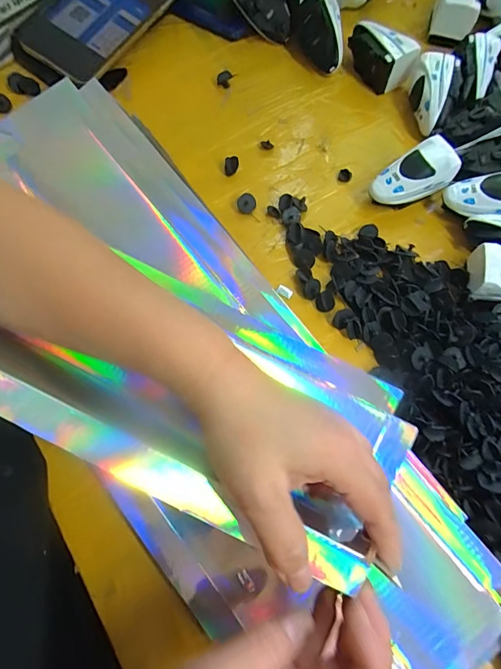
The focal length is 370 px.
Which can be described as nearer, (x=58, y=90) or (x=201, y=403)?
(x=201, y=403)

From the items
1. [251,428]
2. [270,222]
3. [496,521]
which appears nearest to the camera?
[251,428]

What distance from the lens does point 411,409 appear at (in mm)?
282

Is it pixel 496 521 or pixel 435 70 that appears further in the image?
pixel 435 70

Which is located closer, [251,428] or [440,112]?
[251,428]

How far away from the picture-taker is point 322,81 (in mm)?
386

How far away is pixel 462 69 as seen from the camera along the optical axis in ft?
1.161

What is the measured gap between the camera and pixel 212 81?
0.384 m

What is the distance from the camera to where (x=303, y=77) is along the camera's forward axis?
0.387 meters

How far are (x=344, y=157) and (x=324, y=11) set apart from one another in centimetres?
14.5

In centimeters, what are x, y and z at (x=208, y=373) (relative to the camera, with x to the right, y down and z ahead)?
(-2.2, 2.0, 19.1)

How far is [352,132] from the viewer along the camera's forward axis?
1.218 ft

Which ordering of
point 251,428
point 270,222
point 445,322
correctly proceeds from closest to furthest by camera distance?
point 251,428 → point 445,322 → point 270,222

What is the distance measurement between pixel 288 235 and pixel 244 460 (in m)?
0.220

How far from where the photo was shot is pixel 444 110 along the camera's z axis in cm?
35.1

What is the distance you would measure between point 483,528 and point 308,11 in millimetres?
493

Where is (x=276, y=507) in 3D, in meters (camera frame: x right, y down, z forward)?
(0.012, 0.080, 0.170)

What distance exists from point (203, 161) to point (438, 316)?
254 mm

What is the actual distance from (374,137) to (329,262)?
15.2cm

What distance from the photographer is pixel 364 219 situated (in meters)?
0.344

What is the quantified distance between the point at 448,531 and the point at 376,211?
0.268 metres

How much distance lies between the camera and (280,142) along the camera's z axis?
36.5 cm

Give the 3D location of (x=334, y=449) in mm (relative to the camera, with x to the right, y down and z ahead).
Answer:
(42, 57, 182)
